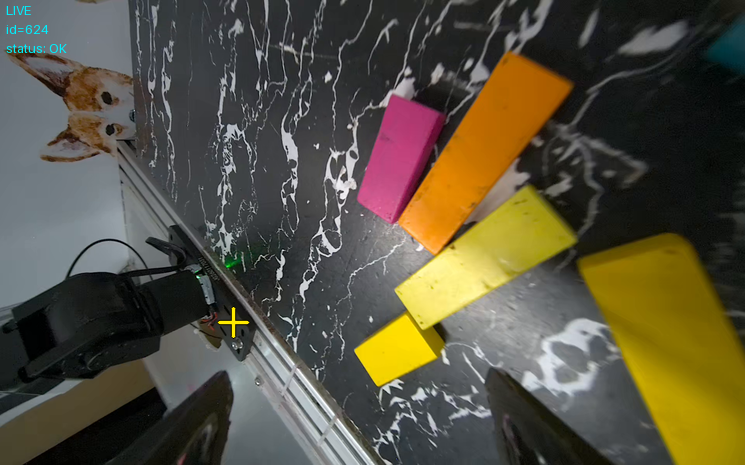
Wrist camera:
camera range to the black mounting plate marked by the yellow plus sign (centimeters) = 31.3
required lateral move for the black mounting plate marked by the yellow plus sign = left
